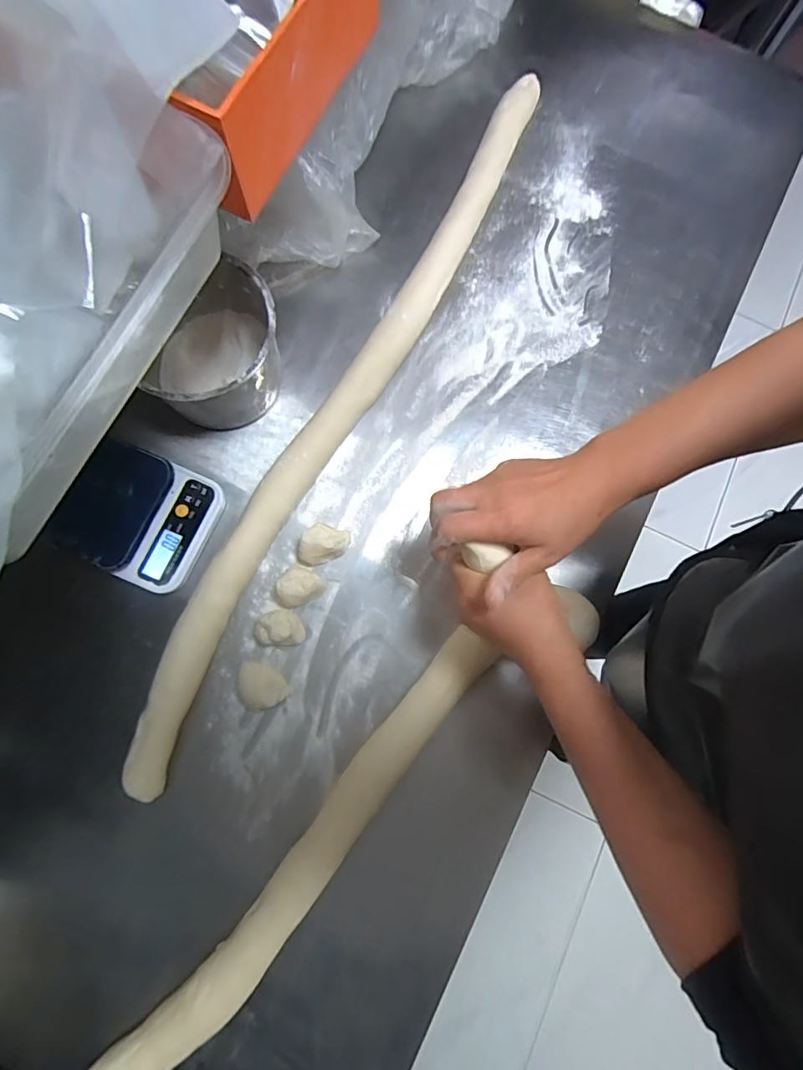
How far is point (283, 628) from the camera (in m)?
0.478
